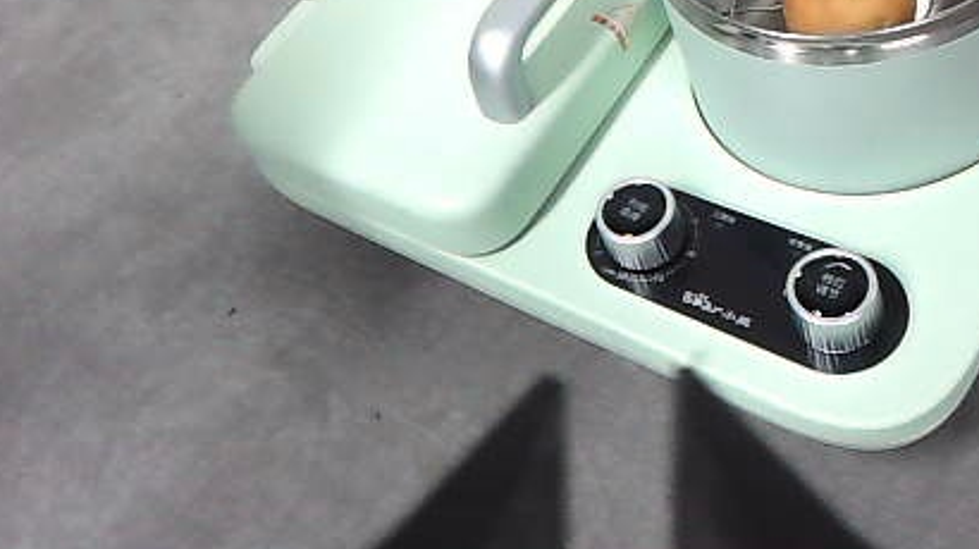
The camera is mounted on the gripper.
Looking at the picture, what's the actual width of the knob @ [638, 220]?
33 millimeters
